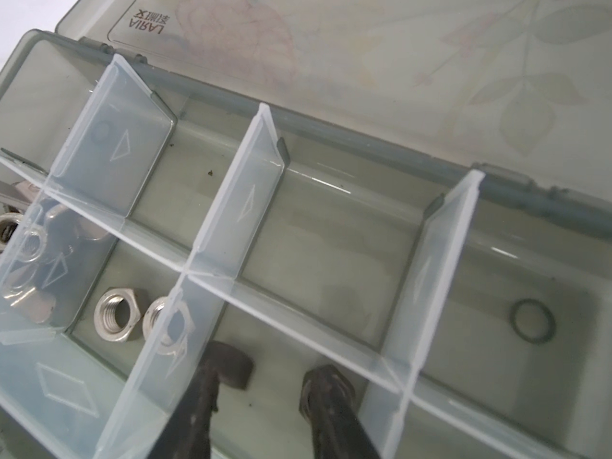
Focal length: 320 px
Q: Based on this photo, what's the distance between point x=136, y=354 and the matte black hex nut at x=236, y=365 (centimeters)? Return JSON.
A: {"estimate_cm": 5.5}
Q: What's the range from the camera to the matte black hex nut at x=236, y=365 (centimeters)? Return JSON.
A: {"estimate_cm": 14.4}
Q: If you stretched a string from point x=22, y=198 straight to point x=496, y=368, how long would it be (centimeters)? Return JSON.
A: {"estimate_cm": 21.8}
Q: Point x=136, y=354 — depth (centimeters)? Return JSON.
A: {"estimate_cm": 15.5}
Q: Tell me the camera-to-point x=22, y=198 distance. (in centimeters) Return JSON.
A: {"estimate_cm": 13.5}
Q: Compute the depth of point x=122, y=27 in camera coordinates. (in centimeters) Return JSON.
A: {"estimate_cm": 17.6}
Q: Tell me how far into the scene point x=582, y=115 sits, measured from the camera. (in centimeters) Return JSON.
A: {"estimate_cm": 15.7}
